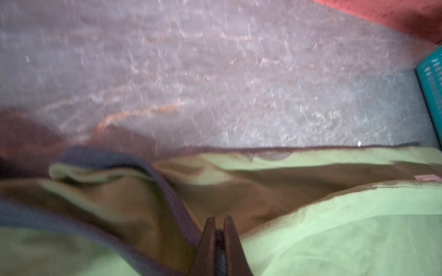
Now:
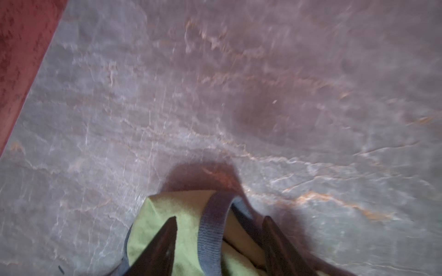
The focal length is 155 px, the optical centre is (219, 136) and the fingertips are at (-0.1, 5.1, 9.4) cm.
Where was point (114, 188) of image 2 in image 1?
out of view
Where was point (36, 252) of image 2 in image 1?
out of view
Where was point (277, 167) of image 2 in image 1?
[60, 111]
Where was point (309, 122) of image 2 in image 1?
[74, 64]
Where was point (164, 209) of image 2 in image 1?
out of view
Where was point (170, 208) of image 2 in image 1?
out of view
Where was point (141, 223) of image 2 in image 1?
out of view
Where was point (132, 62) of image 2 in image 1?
out of view
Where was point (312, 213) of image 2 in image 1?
[118, 133]
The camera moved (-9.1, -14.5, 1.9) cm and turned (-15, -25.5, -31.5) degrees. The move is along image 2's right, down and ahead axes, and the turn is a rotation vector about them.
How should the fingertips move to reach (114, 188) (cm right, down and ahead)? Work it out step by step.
Match in image 1: out of view, so can't triangulate
Depth by eye ≈ 16.8 cm
Right of the camera ≈ -11.3 cm
Down from the camera ≈ 5.2 cm
Offset = (right, down, depth) - fingertips = (-11.3, 5.2, 16.8) - (-0.1, 5.1, 9.4) = (-11.2, 0.1, 7.4) cm
Is that point where the fingertips would close? no
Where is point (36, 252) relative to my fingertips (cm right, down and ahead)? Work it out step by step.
Match in image 1: out of view, so can't triangulate
Depth by eye ≈ 18.3 cm
Right of the camera ≈ -21.7 cm
Down from the camera ≈ 12.8 cm
Offset = (right, down, depth) - fingertips = (-21.7, 12.8, 18.3) - (-0.1, 5.1, 9.4) = (-21.6, 7.7, 8.9) cm
Is that point where the fingertips would close? no
